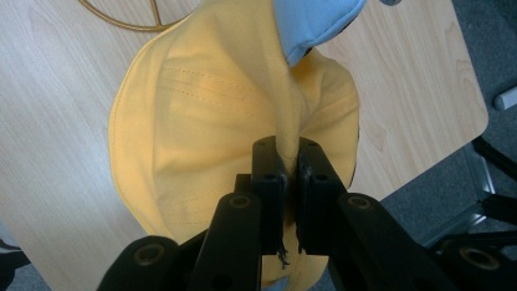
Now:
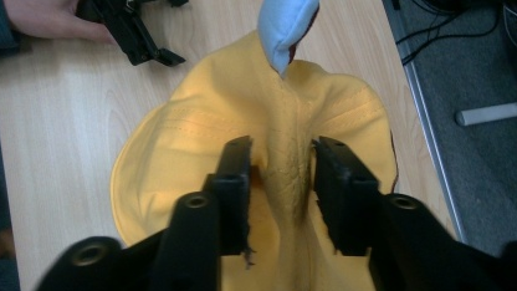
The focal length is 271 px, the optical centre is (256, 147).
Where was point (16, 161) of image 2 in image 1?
out of view
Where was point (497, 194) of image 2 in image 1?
[491, 15]
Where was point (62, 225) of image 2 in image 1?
out of view
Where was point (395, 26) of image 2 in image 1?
out of view
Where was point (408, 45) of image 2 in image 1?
out of view
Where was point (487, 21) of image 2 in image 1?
out of view
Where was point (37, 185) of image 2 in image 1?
out of view
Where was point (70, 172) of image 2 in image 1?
out of view
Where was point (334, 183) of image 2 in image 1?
on the gripper
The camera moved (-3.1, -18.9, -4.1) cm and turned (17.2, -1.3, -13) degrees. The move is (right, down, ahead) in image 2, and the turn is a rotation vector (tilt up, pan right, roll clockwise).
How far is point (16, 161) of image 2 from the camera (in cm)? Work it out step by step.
Match in image 1: out of view, so can't triangulate
Estimated depth ~ 31.8 cm
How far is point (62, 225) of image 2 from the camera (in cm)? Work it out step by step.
Match in image 1: out of view, so can't triangulate
Estimated depth ~ 31.9 cm
